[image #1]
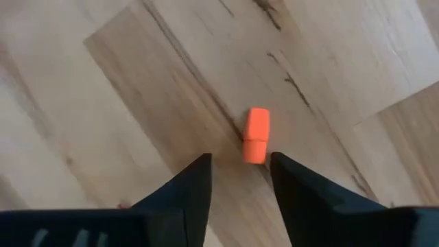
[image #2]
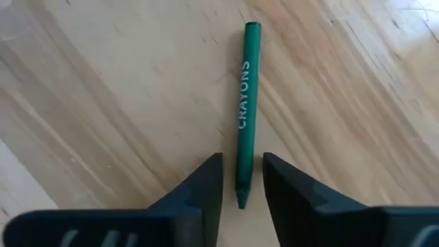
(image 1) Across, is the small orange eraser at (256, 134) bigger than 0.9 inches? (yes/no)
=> No
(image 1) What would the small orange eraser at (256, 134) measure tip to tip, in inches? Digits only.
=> 1.0
